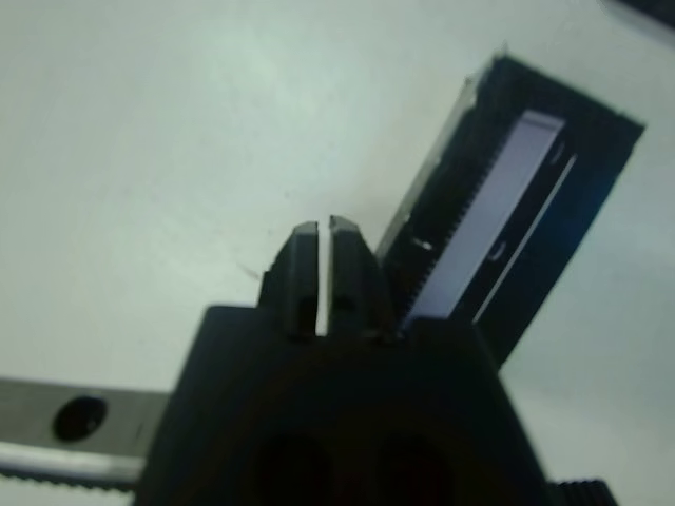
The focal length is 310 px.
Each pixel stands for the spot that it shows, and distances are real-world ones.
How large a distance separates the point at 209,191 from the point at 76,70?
0.085m

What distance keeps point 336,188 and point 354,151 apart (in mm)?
17

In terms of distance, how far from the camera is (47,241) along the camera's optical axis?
151mm

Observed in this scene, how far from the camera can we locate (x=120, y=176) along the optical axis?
144mm

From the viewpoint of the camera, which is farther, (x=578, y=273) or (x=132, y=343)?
(x=132, y=343)

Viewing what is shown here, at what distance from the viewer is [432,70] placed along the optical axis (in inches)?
4.94

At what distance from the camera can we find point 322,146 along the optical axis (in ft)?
0.436

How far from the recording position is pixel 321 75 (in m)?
0.130

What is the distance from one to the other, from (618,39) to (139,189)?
0.689ft

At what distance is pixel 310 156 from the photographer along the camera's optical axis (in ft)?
0.439

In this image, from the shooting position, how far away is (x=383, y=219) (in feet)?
0.437

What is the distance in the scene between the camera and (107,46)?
0.139 metres

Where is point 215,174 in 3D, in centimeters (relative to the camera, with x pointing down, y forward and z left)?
(-3.6, 13.9, 4.6)

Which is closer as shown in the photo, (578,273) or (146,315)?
(578,273)

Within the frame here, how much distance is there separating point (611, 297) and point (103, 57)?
244 millimetres

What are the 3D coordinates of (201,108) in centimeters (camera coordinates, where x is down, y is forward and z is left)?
(-6.5, 13.7, 5.1)

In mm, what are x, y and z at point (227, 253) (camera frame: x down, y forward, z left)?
(-1, 142, 42)

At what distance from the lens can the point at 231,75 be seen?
13.4cm

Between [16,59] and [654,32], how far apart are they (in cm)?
28.2
